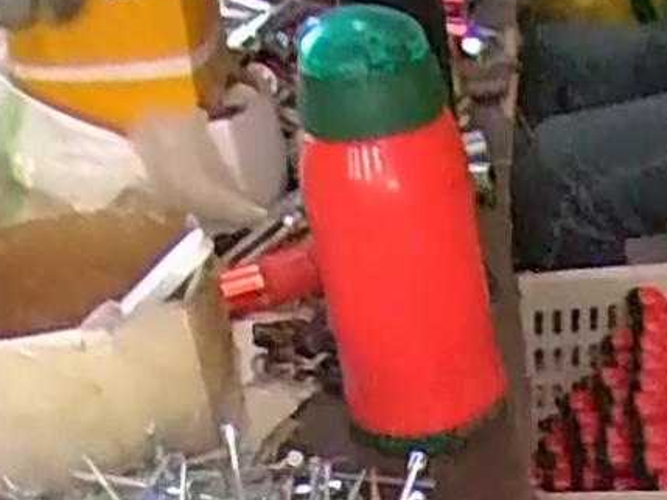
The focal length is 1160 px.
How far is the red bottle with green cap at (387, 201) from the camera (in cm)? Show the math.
Edges: (345, 4), (436, 448)
Actual size ≈ 21.4 cm
Size in the image = √((436 - 345)² + (448 - 4)²) = 453 px
Distance = focal length · actual size / size in the image = 1160 · 21.4 / 453 = 54.8 cm
